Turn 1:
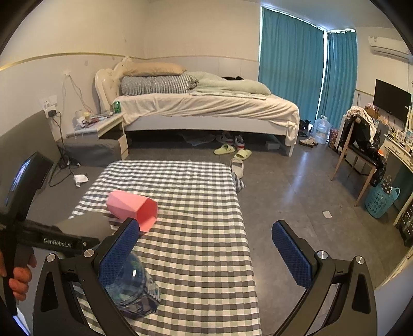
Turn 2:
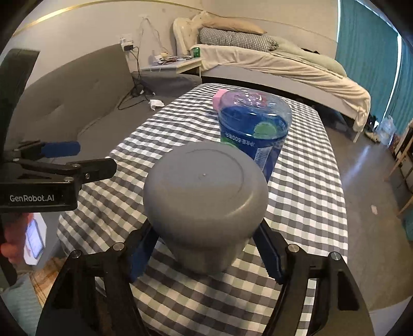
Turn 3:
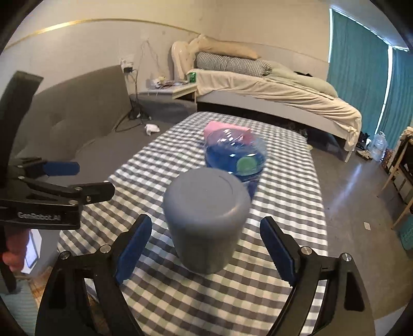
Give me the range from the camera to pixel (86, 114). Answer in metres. 0.71 meters.
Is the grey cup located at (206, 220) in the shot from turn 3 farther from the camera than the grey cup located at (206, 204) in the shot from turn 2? Yes.
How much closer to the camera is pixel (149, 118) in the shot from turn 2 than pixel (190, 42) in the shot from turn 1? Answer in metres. 1.79 meters.
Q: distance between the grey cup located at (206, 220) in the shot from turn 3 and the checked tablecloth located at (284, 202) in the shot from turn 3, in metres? 0.19 meters.
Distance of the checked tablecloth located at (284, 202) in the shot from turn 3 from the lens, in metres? 0.24 meters.
